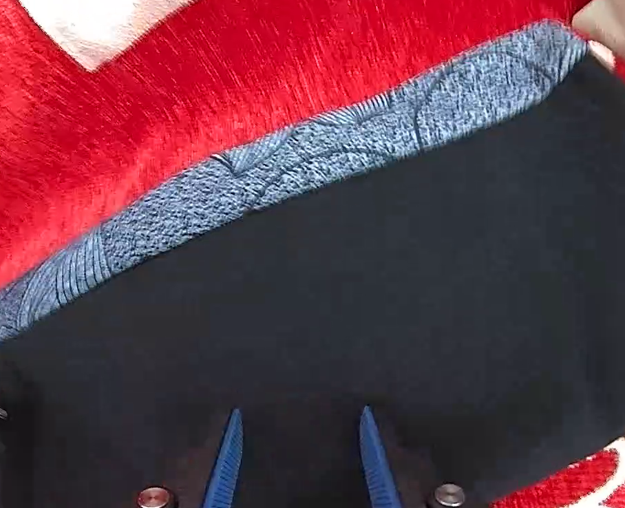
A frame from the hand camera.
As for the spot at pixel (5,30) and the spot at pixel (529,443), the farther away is the spot at pixel (5,30).
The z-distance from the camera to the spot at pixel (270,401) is 5.2 inches.
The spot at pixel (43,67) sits 6.2 inches from the camera.
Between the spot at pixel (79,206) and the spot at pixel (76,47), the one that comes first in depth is the spot at pixel (76,47).
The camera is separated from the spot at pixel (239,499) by 4.7 inches.
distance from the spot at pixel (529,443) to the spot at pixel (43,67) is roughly 9.5 inches
